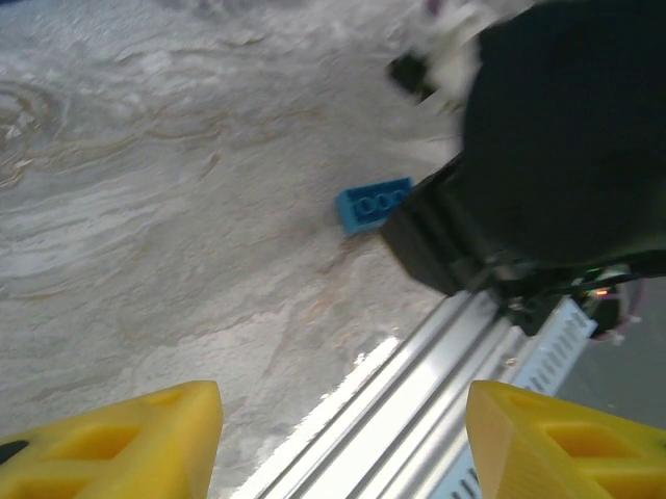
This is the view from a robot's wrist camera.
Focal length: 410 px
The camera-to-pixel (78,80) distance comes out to 11 inches.
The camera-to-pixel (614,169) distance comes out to 3 inches.
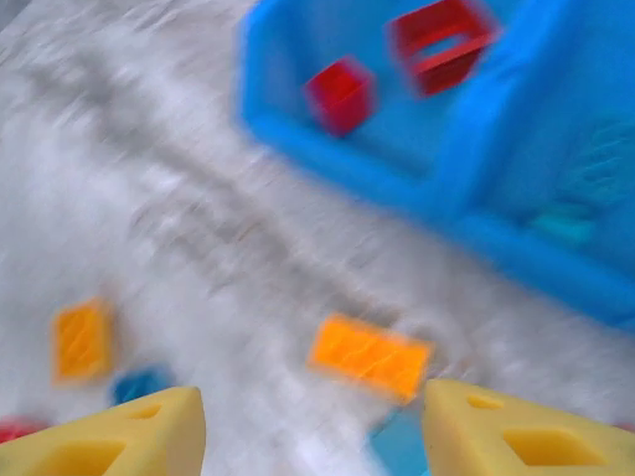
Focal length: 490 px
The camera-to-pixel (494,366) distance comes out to 12 inches.
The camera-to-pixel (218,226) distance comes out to 14 inches.
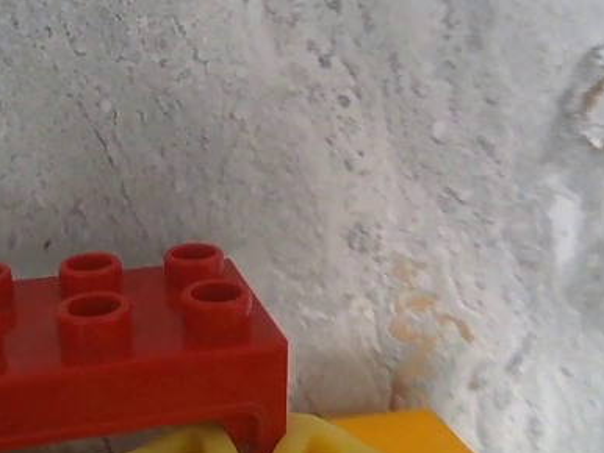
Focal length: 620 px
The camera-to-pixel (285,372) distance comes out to 3 inches.
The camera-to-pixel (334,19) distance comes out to 4 inches.
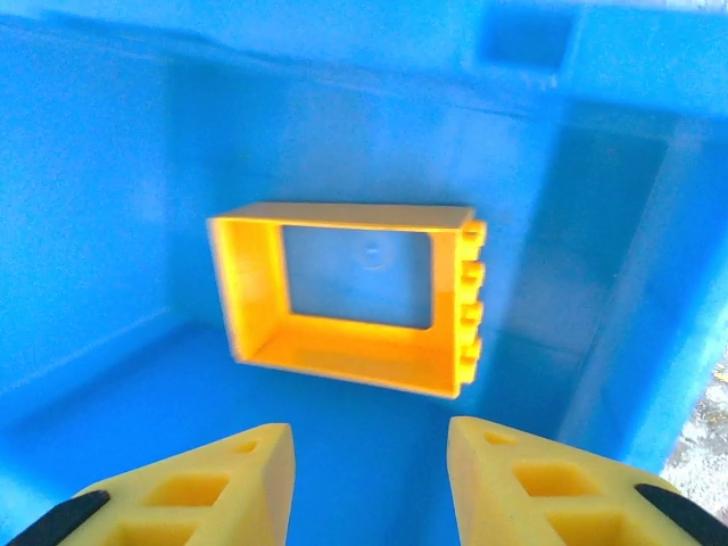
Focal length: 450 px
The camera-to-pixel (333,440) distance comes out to 7 inches.
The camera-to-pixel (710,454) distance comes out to 7 inches.
